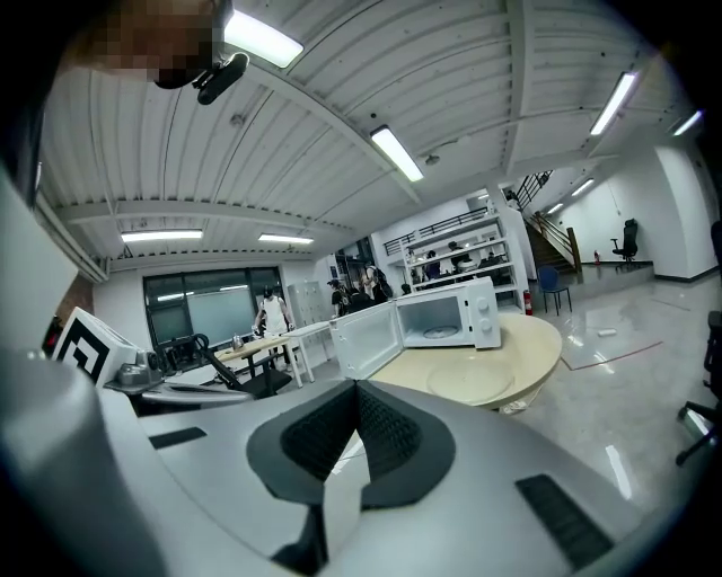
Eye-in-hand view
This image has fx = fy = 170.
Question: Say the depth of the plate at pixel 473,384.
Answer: Roughly 386 mm.

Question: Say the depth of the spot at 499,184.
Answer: Roughly 2365 mm.

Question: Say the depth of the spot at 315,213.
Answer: Roughly 3160 mm.

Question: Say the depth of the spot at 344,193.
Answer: Roughly 2722 mm.

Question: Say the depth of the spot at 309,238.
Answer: Roughly 3432 mm.

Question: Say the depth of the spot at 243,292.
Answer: Roughly 4010 mm.

